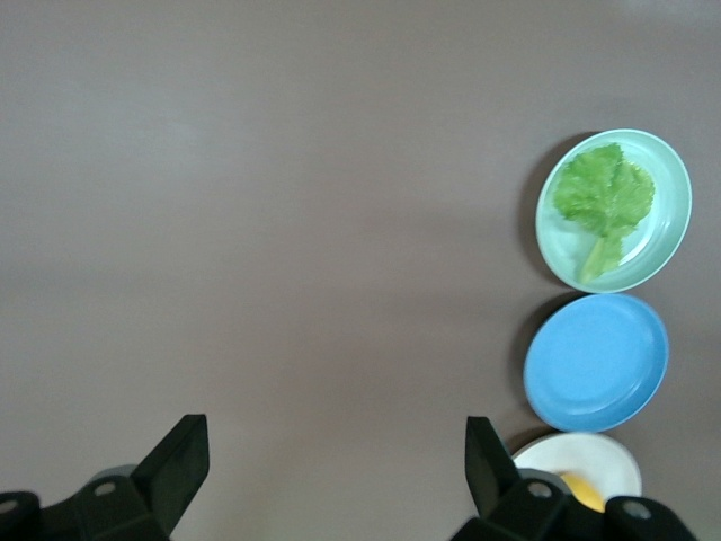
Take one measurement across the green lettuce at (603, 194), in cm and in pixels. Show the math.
Physical size ≈ 13.6 cm
Edges: (589, 151), (622, 252)
Size in pixels = √((622 − 589)² + (252 − 151)²) = 106 px
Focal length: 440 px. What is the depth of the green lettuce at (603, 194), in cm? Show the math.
Distance from the camera = focal length × physical size / size in pixels = 440 × 13.6 / 106 = 56.5 cm
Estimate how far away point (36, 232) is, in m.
0.497
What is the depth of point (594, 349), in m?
0.585
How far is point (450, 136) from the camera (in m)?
0.515
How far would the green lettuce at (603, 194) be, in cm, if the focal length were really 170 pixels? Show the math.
Distance from the camera = focal length × physical size / size in pixels = 170 × 13.6 / 106 = 21.8 cm
